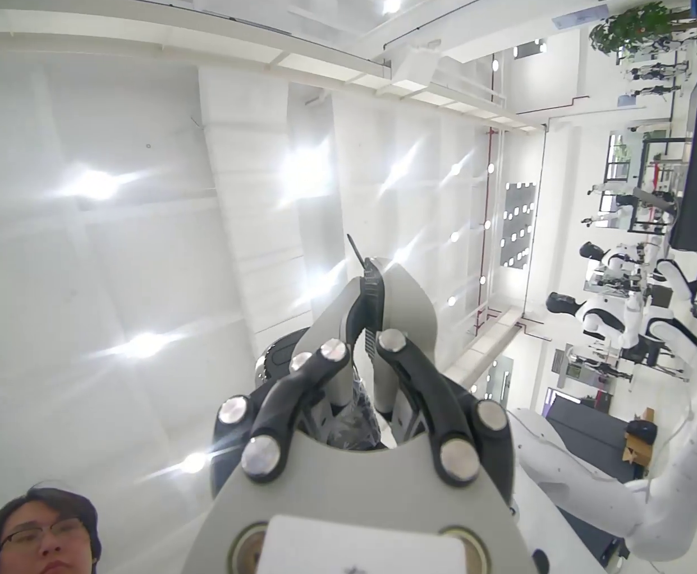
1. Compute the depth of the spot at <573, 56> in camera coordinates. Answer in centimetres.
That's 717.8 centimetres.
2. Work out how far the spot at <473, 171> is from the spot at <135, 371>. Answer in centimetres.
Around 1030.6 centimetres.
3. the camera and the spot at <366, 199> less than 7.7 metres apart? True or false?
True
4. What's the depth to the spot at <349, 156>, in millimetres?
Depth: 5511 millimetres.
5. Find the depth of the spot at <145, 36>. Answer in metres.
Maybe 2.592 metres.
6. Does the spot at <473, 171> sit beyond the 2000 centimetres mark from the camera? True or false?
False
